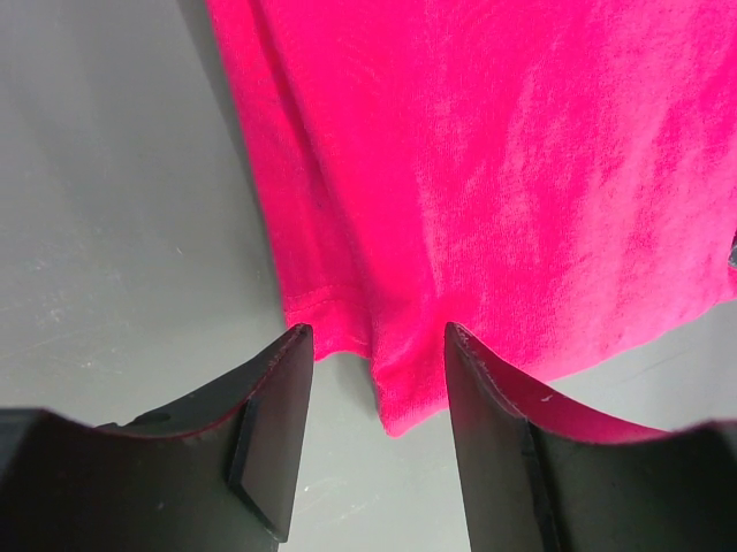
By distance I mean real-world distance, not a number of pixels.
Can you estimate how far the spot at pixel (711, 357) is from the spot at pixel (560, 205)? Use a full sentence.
As the crow flies, the spot at pixel (560, 205) to the spot at pixel (711, 357) is 21.4cm.

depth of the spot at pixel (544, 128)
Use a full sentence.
The spot at pixel (544, 128) lies at roughly 13.4cm from the camera.

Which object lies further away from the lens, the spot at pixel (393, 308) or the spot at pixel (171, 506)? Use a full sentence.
Given the spot at pixel (393, 308) and the spot at pixel (171, 506), the farther one from the lens is the spot at pixel (393, 308).

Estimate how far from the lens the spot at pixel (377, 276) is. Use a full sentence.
Relative to the camera, the spot at pixel (377, 276) sits at a depth of 13.4cm.

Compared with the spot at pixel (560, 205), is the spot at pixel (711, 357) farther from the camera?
Yes.

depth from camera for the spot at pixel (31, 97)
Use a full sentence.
The distance between the lens and the spot at pixel (31, 97) is 11.5cm.

